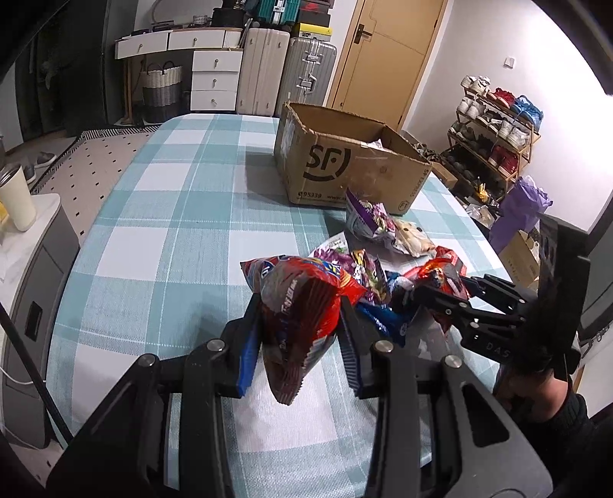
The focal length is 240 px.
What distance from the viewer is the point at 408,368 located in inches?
2.43

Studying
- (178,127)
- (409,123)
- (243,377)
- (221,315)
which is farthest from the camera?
(409,123)

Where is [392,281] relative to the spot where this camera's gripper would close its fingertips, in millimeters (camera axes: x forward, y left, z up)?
(99, -94, -7)

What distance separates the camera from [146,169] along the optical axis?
35.8 cm

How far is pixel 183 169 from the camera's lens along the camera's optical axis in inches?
14.99

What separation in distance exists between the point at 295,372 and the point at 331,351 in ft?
0.480

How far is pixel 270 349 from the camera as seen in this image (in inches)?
4.04

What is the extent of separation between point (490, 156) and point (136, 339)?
89.18 inches

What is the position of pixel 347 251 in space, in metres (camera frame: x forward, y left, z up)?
(0.289, -0.056, -0.013)

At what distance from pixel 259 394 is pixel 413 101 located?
3305 mm

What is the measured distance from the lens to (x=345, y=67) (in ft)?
6.791

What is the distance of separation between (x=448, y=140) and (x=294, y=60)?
1.759 meters

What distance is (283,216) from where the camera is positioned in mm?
350

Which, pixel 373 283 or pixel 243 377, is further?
pixel 373 283

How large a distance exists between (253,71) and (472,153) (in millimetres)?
2009

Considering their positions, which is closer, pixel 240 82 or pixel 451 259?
pixel 451 259

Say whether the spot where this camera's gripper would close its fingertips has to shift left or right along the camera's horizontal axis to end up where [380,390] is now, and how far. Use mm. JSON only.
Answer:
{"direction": "right", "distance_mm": 25}

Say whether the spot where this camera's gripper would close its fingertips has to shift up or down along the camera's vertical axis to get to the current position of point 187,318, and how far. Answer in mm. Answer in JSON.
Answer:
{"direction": "down", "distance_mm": 44}

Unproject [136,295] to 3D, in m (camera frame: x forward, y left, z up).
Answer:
(0.208, 0.182, -0.060)

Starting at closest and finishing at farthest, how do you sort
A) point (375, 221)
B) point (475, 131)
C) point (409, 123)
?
point (375, 221) → point (475, 131) → point (409, 123)

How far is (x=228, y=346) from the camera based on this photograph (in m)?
0.076

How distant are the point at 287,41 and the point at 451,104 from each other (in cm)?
183.5

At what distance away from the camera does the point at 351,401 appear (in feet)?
0.619

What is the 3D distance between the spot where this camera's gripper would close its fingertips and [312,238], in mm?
207

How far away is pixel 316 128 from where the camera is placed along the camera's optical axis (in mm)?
448

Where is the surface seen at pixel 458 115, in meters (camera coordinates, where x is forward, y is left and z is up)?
(1.656, -1.489, 1.197)

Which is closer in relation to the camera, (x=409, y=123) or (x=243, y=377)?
(x=243, y=377)
